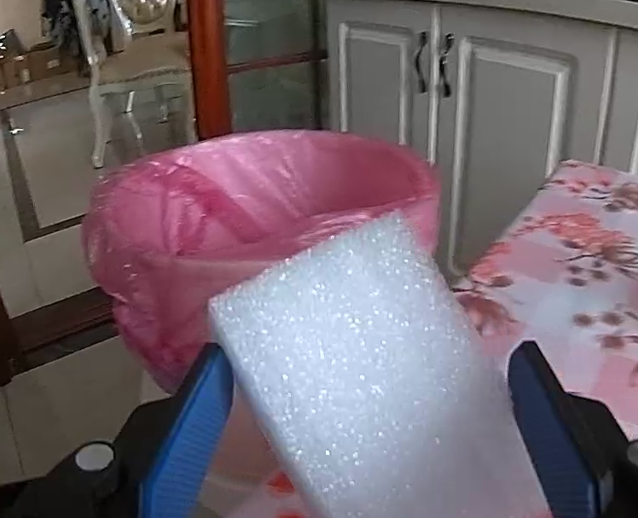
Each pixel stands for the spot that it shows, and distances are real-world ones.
- Give me the direct distance from the spot at (637, 331) to the spot at (434, 346). Round it.
- 0.27 m.
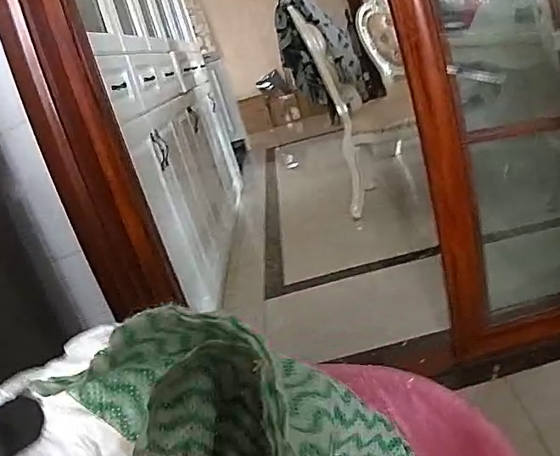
- Give me the direct distance from the spot at (459, 35) to the spot at (309, 213). Round it.
- 1.75 m.
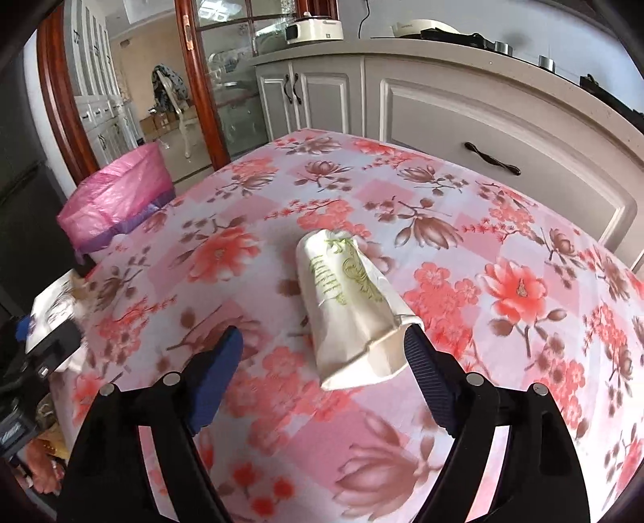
- Give me the direct distance from the spot at (305, 324) to the spot at (174, 377). Round it.
- 0.11 m.
